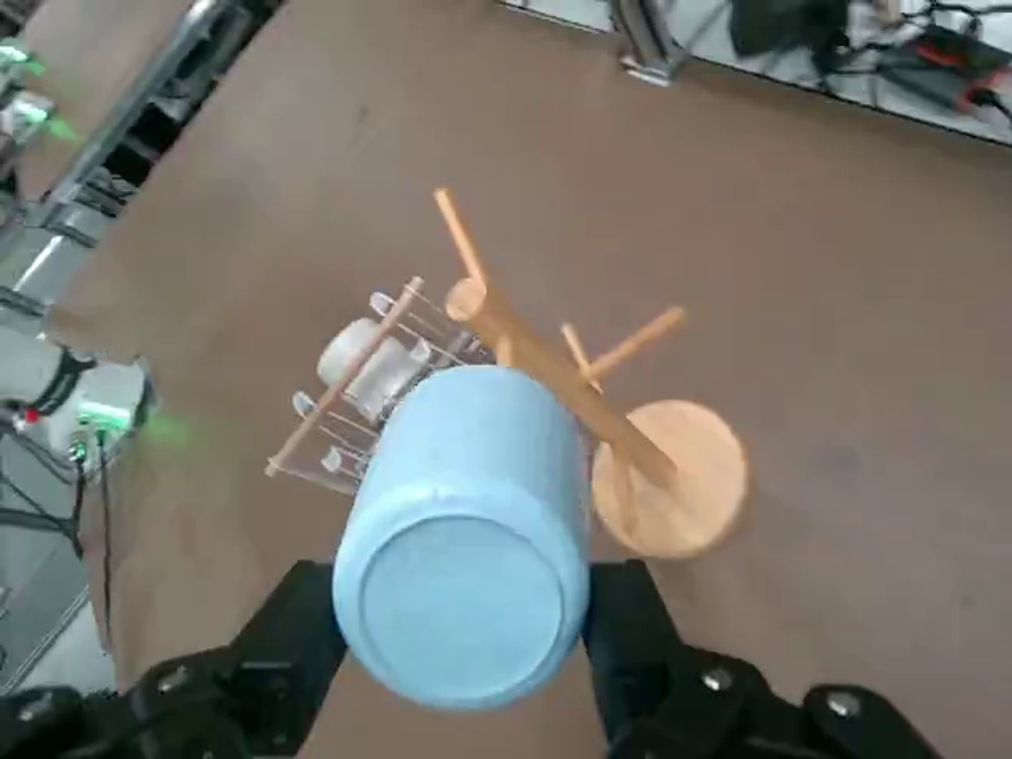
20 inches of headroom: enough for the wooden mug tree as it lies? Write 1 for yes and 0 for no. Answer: 1
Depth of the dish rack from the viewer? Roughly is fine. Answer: 25 inches
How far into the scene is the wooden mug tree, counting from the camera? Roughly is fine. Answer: 22 inches
